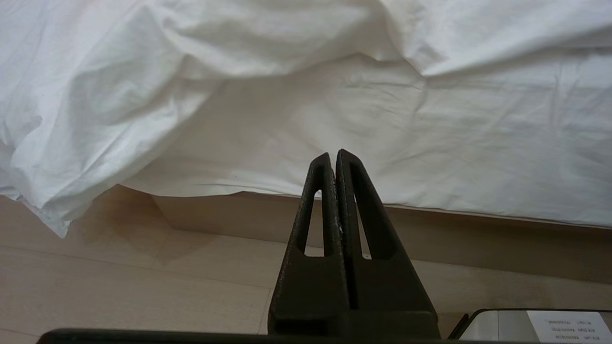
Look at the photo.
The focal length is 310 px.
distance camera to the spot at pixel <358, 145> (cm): 49.0
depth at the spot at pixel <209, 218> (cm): 85.0
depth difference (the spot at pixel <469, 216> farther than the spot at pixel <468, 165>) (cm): 10.6
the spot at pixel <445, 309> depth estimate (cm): 72.9
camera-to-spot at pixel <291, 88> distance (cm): 45.5
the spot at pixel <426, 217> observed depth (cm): 62.3
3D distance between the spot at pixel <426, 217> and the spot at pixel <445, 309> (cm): 26.9
